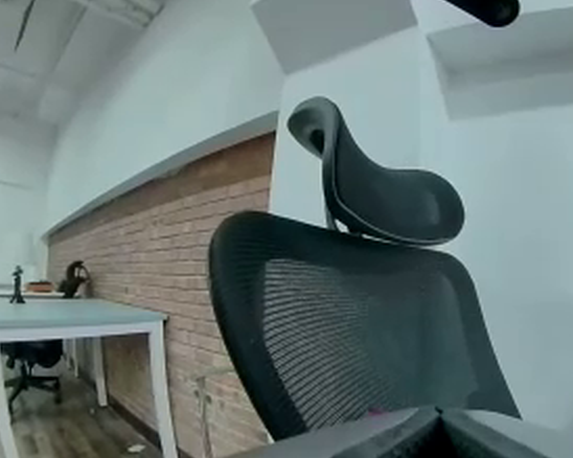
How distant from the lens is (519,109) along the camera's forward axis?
1.853ft

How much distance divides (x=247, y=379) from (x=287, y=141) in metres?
0.71

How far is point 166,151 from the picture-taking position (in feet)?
4.98

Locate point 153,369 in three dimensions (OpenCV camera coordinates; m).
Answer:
(-0.691, 0.656, 1.568)

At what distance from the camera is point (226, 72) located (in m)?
1.25

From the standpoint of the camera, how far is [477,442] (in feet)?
0.21

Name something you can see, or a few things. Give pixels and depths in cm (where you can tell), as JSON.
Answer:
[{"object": "white desk", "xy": [82, 327]}, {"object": "brick wall", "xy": [166, 249], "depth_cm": 171.0}]

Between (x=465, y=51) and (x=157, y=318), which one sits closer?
(x=465, y=51)

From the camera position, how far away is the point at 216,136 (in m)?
1.23

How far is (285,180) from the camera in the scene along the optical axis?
31.70 inches

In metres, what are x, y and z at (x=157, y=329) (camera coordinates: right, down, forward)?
(-0.649, 0.467, 1.598)

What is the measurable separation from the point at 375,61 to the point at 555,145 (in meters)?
0.45

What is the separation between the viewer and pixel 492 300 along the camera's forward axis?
0.55 m

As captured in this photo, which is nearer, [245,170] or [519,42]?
[519,42]

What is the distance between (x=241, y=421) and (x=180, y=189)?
1083 mm

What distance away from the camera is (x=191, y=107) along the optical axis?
1.41 meters

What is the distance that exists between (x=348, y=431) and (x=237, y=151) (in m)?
1.32

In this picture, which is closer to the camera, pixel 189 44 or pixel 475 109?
pixel 475 109
